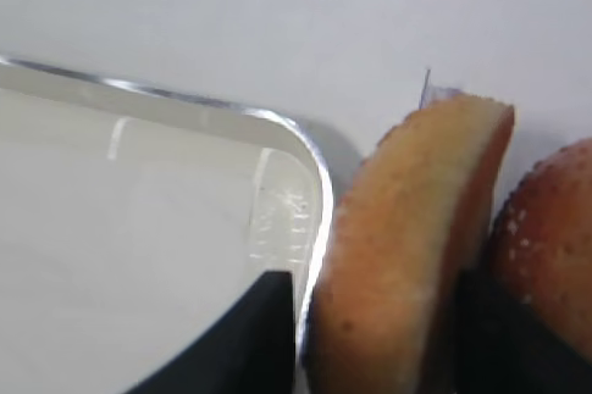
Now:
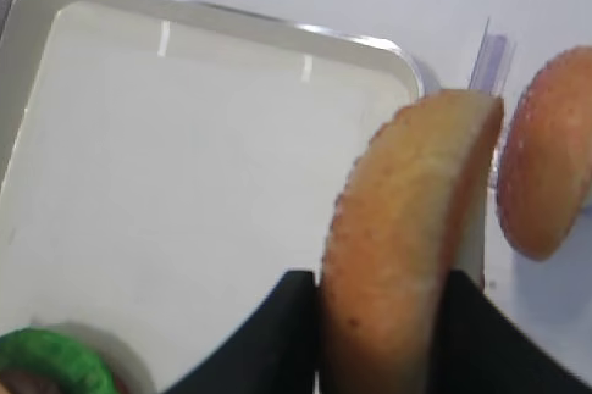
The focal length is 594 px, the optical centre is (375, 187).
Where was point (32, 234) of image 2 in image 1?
out of view
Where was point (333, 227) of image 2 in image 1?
moved
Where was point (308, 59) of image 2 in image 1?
[169, 133]
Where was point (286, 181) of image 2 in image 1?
[142, 324]
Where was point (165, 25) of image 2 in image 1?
out of view
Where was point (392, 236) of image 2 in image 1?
moved
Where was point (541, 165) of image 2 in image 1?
out of view
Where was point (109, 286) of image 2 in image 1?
out of view
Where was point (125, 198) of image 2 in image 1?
out of view
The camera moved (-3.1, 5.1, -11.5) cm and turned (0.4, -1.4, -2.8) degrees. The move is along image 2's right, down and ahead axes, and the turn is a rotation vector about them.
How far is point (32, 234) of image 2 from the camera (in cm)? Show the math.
In image 1: out of view, so can't triangulate
Depth: about 36.5 cm
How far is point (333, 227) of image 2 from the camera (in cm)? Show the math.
In image 1: it moved, so can't triangulate
Depth: about 11.2 cm
